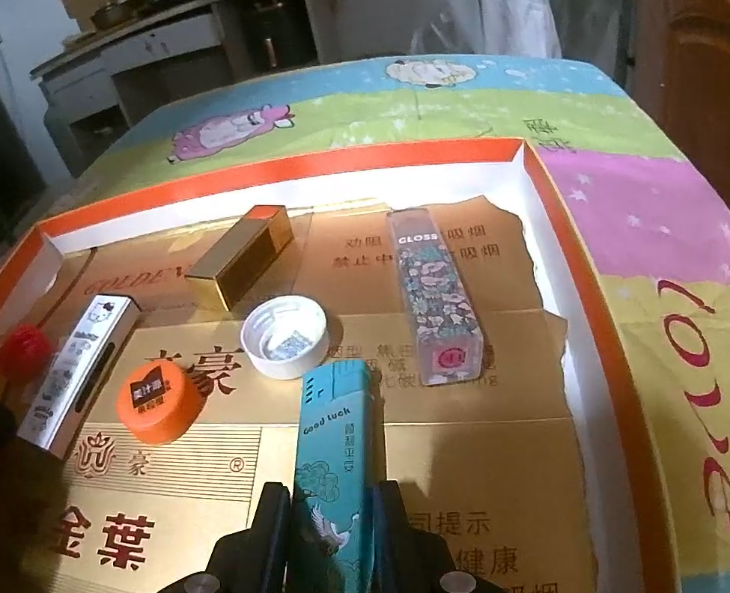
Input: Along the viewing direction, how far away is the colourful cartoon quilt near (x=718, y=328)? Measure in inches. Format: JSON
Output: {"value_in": 6.1}
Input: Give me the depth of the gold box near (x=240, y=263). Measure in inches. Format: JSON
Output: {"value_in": 7.6}
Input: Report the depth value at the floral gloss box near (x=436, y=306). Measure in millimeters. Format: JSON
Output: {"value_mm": 147}
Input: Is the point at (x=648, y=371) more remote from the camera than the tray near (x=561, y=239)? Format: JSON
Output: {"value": false}
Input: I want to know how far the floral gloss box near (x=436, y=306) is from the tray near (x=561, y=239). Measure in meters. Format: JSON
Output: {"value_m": 0.063}
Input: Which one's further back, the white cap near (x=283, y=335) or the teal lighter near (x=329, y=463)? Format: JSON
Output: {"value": "white cap"}
